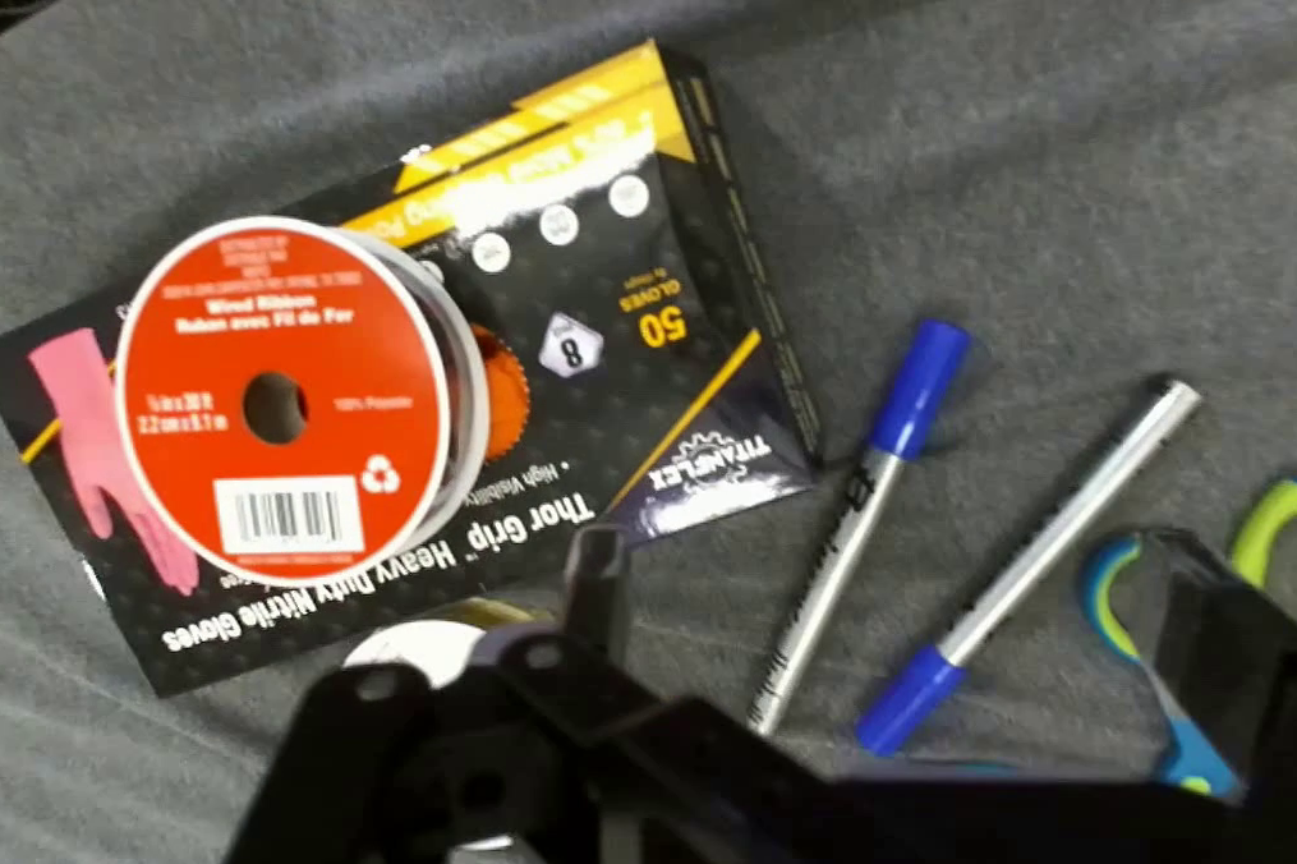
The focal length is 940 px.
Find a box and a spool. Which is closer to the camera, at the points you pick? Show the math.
Box: pixel (693, 384), depth: about 27.2 cm
Spool: pixel (335, 347), depth: about 24.7 cm
Compare the depths: 24.7 < 27.2
Closer: spool
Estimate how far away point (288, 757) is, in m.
0.094
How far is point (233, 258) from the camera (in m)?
0.245
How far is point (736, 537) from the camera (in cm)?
34.0
